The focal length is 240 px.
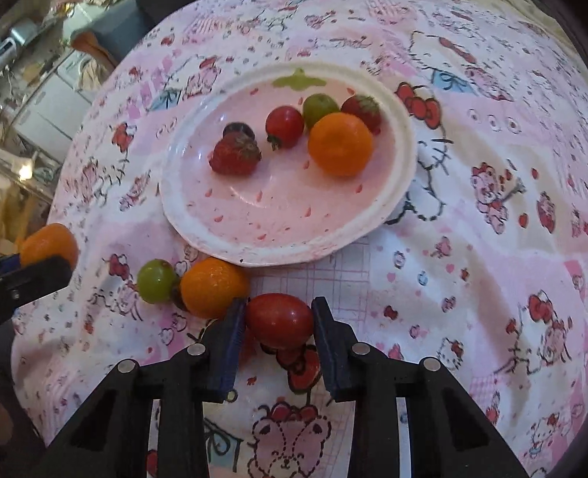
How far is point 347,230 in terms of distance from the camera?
13.1 centimetres

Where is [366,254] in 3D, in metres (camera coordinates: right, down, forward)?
(0.043, 0.009, 0.136)

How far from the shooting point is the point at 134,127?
0.739 feet

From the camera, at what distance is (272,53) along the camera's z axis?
0.226m

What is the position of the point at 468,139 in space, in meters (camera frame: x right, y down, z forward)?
(0.137, -0.078, 0.138)

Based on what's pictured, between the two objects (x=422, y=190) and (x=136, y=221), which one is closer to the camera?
(x=422, y=190)

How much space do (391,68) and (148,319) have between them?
0.298 meters

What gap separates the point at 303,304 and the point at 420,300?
67 millimetres

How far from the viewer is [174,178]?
17.4 cm

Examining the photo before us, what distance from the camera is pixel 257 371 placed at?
4.98 inches

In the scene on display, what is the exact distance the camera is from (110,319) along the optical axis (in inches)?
6.10

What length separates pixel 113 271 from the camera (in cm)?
16.7

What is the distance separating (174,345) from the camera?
14.4 centimetres

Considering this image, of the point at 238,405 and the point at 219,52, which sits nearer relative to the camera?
the point at 238,405

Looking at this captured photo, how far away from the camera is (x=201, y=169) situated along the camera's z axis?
0.191 meters

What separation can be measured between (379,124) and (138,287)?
0.215 metres

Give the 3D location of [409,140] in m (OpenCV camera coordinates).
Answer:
(0.079, -0.066, 0.139)

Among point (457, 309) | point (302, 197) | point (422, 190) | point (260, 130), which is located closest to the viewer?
point (457, 309)

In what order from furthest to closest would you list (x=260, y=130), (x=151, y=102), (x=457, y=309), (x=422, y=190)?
(x=151, y=102), (x=260, y=130), (x=422, y=190), (x=457, y=309)

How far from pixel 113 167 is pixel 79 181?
0.081m

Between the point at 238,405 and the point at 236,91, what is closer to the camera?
the point at 238,405

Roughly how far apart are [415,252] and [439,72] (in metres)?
0.193

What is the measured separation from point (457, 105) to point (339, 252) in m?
0.168
